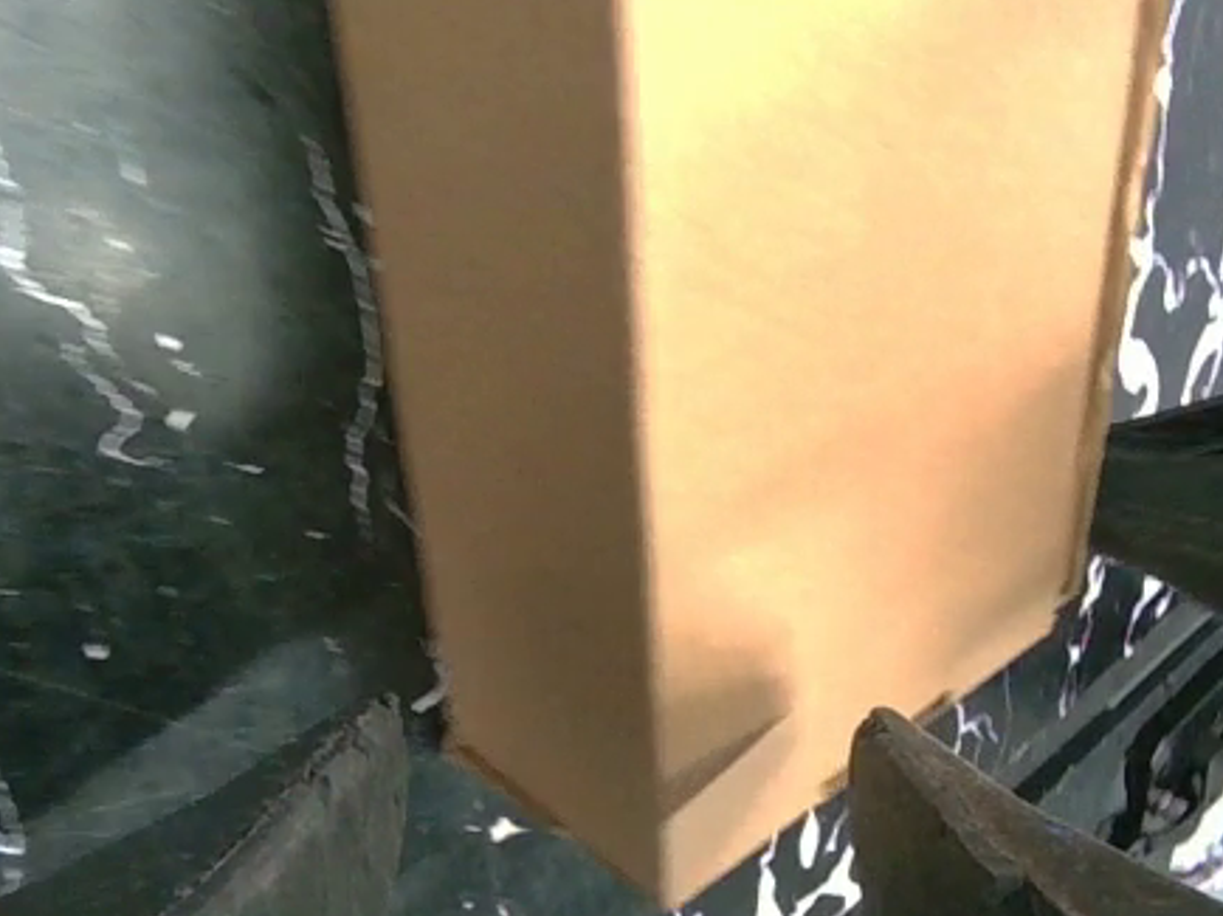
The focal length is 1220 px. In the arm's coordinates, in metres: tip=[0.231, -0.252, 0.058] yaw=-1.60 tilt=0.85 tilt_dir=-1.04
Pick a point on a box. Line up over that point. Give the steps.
Box: at (748, 119)
Where the gripper would land: (620, 725)
Error right in the picture ~ 0.007 m
Error up in the picture ~ 0.070 m
Picture right, in the arm's axes = (cos(yaw), sin(yaw)) = (cos(-1.60), sin(-1.60)) = (-0.029, -1.000)
Picture up, in the arm's axes = (-sin(yaw), cos(yaw)) = (1.000, -0.029)
Move = error right * picture right + error up * picture up = 0.007 * (-0.029, -1.000) + 0.070 * (1.000, -0.029) = (0.070, -0.009) m
New position = tip + move = (0.231, -0.252) + (0.070, -0.009) = (0.301, -0.261) m
Length of the move = sqrt(0.070**2 + (-0.009)**2) = 0.071 m
Lined up before moving (within 0.02 m)? 0.071 >= 0.02, so no
